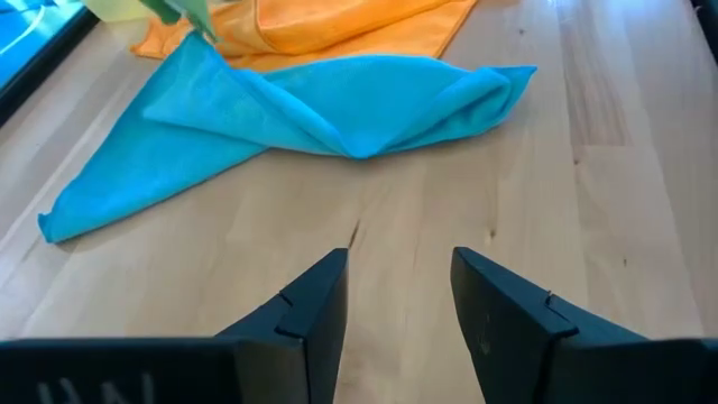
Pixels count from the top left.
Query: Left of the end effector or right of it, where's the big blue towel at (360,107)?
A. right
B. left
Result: B
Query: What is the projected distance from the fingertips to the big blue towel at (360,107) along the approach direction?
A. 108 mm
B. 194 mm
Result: B
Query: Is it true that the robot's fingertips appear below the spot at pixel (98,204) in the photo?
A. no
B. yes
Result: B
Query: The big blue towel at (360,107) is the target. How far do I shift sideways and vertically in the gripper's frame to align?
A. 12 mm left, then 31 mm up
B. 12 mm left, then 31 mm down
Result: A
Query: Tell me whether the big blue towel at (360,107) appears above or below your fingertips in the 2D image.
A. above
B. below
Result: A
